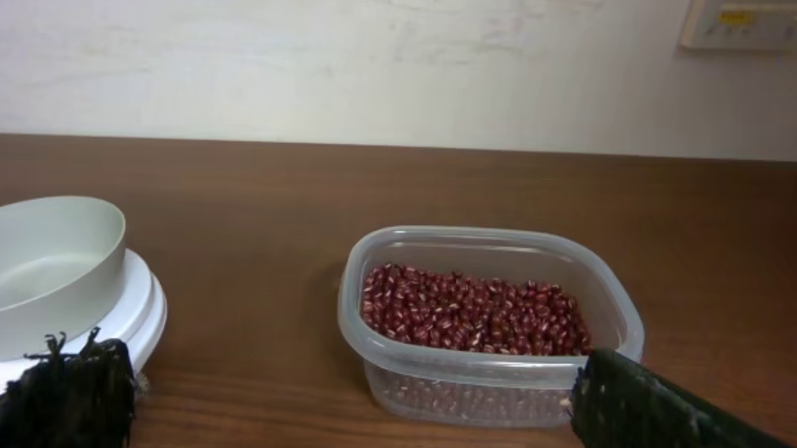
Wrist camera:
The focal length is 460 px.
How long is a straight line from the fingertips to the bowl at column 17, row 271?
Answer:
32.6 centimetres
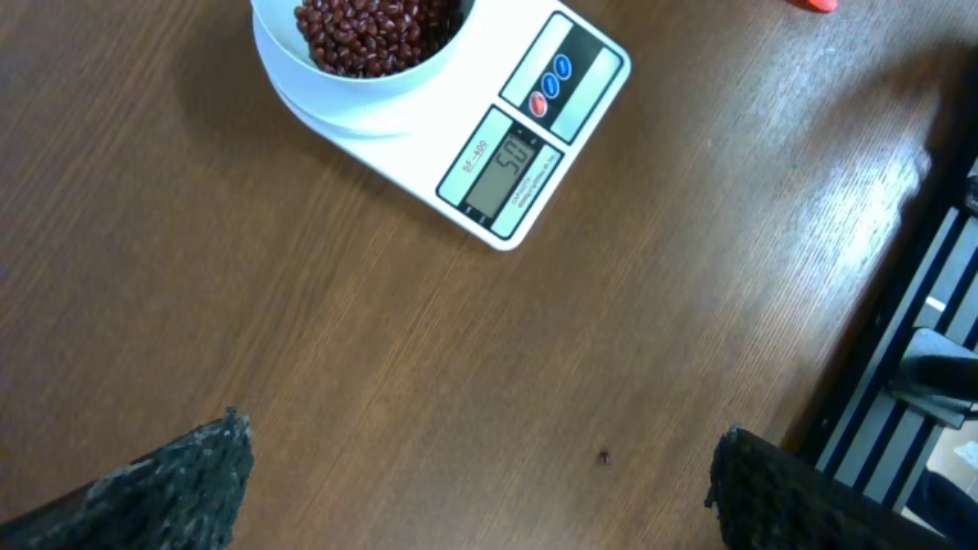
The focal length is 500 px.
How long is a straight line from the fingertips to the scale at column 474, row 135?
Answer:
24.6 centimetres
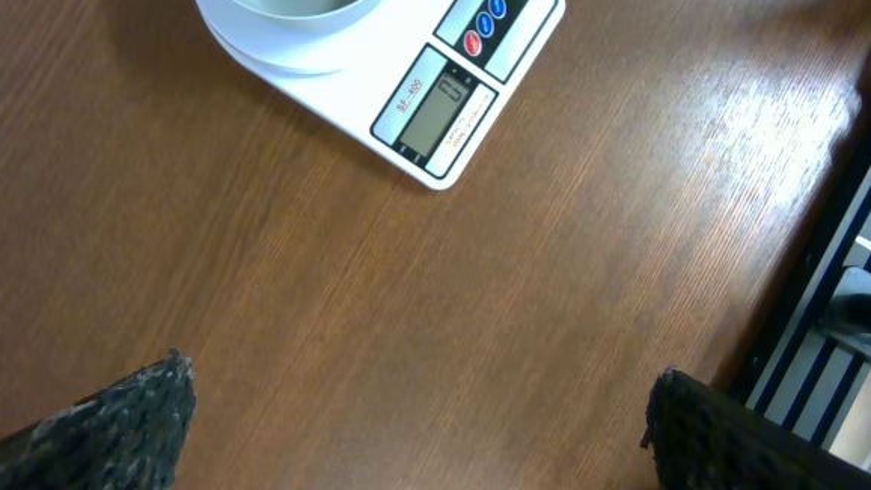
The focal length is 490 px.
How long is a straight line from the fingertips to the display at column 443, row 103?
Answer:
23.8 centimetres
